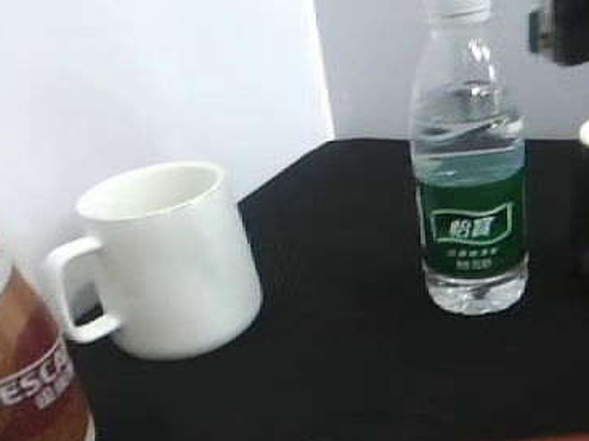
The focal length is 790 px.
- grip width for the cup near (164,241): 110 mm
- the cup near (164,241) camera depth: 418 mm
